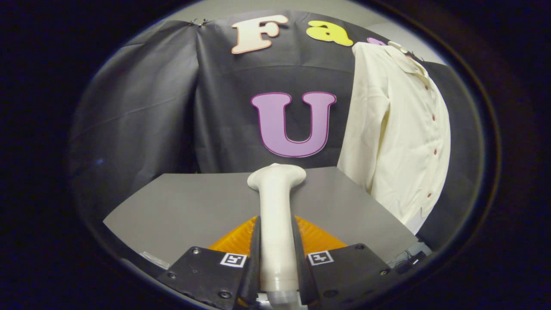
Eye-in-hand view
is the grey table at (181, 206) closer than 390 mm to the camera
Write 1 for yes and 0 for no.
1
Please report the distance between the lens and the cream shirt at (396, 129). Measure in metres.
About 0.180 m from the camera.
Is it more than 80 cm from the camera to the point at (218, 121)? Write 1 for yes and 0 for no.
0
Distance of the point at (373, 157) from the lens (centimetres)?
Estimated at 21.1 cm.
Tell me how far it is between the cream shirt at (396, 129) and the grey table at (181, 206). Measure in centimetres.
roughly 42.2 cm
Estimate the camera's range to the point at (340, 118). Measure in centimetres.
Somewhere near 49.7 cm.
